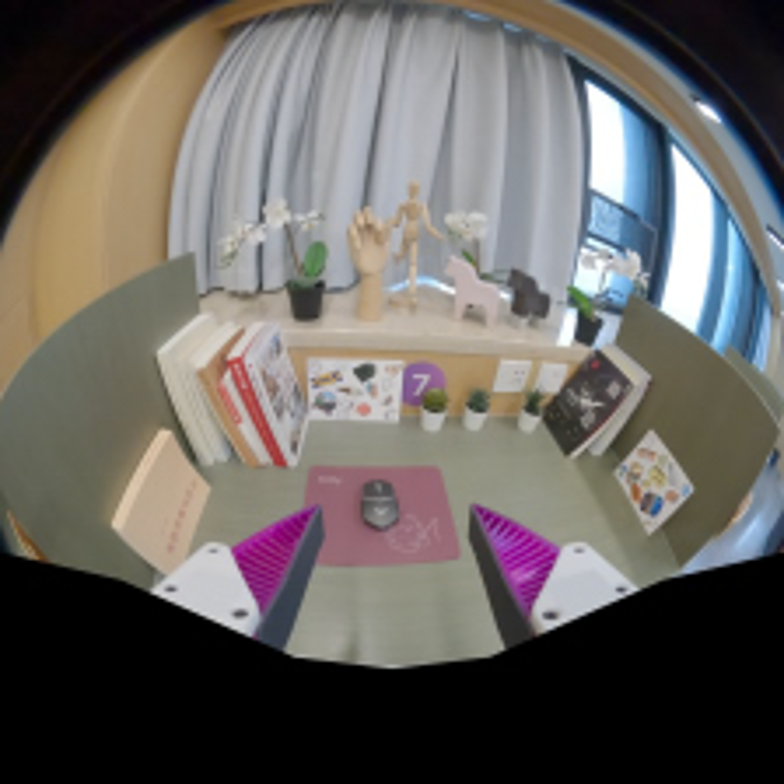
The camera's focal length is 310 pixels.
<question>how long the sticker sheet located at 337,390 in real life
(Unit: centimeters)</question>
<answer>about 20.8cm</answer>
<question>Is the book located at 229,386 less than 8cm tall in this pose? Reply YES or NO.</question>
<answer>NO</answer>
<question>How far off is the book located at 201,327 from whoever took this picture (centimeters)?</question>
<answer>about 51.3cm</answer>
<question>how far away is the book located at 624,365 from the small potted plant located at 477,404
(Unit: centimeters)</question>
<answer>about 39.7cm</answer>
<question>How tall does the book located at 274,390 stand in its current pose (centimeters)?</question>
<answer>about 24.1cm</answer>
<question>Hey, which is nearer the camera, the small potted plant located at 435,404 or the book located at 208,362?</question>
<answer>the book</answer>
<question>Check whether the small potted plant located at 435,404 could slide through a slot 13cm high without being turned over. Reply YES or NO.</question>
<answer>YES</answer>
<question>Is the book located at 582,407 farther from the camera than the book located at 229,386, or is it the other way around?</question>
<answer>the book located at 582,407</answer>
